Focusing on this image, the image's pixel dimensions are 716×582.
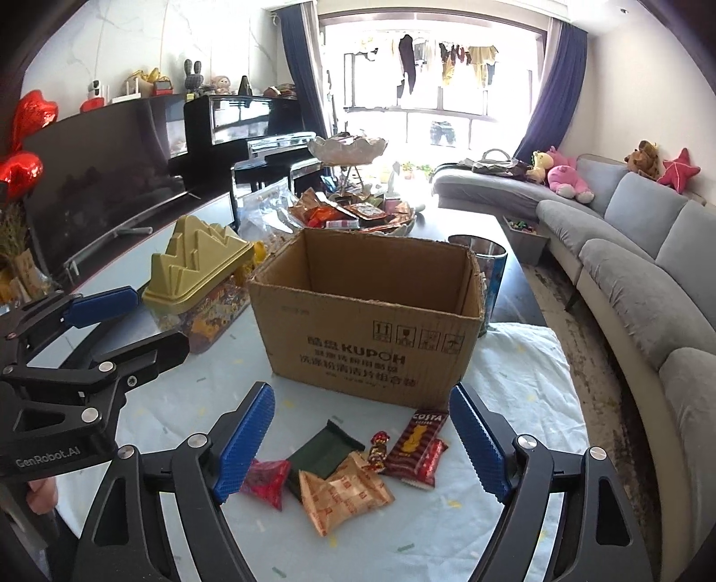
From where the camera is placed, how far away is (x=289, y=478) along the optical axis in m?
0.232

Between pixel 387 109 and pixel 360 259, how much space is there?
4053mm

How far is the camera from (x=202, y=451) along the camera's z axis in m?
0.064

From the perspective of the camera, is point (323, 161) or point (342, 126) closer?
point (323, 161)

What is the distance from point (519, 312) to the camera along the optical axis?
0.466 m

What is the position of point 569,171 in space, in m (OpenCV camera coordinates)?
(1.669, -1.099, 1.536)

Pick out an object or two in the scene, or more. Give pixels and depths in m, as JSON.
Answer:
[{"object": "Costa packet", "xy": [418, 440], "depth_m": 0.256}, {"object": "cardboard box", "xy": [367, 322], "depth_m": 0.243}, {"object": "orange packet", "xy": [342, 497], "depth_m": 0.195}, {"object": "dark green packet", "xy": [324, 452], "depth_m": 0.255}, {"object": "white cloth", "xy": [515, 367], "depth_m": 0.355}]

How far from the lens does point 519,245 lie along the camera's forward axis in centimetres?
142.9

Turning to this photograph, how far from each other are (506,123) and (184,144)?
3.519 m

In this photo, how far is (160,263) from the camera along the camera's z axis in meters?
0.314

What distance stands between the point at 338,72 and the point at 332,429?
14.776 ft

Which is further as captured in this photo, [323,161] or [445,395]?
[323,161]

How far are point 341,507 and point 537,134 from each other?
289.8 cm

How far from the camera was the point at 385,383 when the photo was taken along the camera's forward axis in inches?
11.48

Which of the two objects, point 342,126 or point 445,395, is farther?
point 342,126

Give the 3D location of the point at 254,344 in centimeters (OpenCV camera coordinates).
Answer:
(-16.4, 5.6, 39.6)

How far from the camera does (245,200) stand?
51.0 cm

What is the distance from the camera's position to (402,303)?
39.5 centimetres
